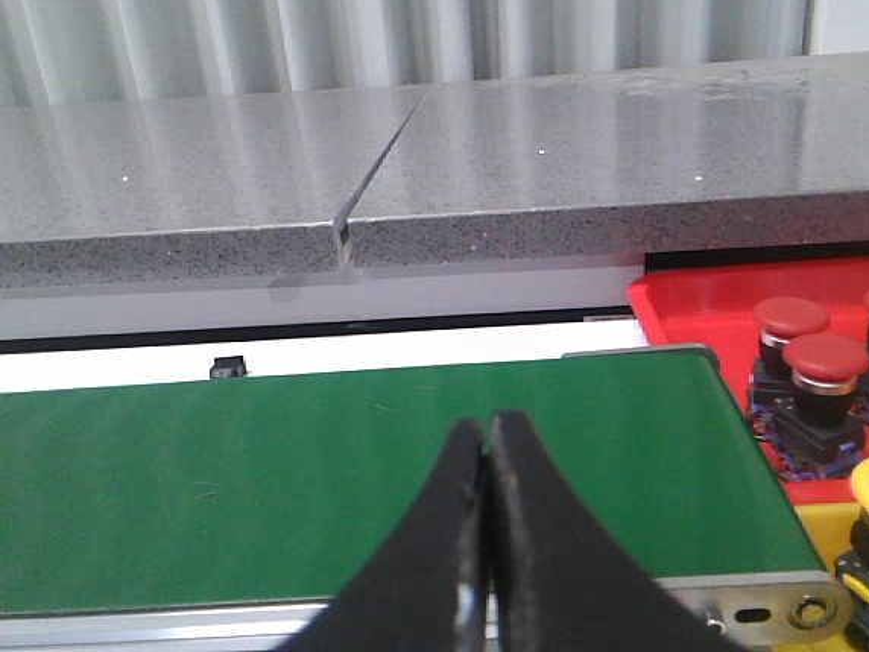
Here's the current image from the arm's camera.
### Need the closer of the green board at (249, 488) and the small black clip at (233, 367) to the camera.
green board

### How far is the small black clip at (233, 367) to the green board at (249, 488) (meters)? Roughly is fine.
0.22

